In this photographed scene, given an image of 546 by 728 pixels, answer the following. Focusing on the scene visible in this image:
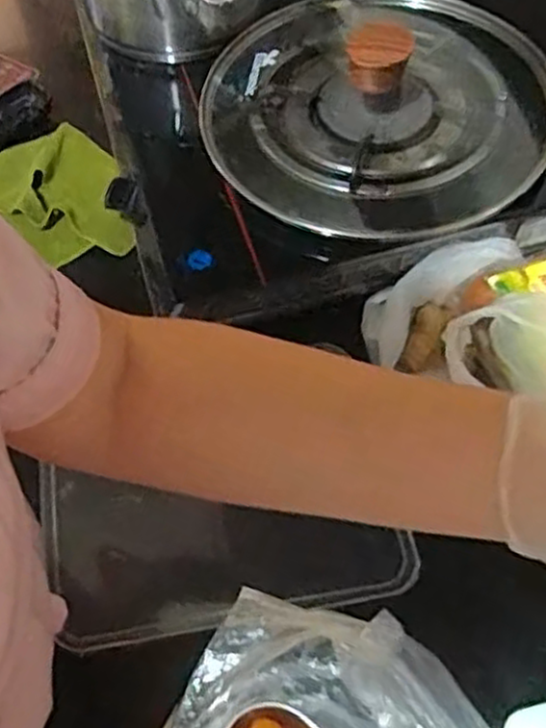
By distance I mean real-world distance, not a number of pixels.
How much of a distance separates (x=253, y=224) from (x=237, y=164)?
0.200 feet

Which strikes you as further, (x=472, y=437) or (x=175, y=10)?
(x=175, y=10)

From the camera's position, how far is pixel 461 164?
0.580m

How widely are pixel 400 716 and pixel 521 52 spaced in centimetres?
51.8

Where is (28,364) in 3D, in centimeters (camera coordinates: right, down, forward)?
(-10.0, 0.0, 29.4)

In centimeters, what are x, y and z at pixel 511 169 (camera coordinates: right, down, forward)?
(21.3, -17.8, 68.7)

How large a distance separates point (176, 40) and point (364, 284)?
298mm

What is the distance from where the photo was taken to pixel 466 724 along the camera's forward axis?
388mm

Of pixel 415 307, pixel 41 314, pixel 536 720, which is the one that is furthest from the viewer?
pixel 415 307

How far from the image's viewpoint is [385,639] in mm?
402

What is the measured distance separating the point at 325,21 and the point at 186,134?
174 millimetres

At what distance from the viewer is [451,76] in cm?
64.1

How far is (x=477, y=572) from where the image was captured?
540 millimetres

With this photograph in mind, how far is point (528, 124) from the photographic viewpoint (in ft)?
2.145

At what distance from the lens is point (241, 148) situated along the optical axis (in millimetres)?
620

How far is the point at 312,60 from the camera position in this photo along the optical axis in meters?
0.669

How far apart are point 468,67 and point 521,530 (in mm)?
463

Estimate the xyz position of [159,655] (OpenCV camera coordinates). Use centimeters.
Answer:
(-7.8, 19.2, 50.5)

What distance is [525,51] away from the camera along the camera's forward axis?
2.069ft

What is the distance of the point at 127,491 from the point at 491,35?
496mm

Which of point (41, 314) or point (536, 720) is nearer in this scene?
point (41, 314)

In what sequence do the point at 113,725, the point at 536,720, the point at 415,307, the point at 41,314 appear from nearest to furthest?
the point at 41,314, the point at 536,720, the point at 113,725, the point at 415,307
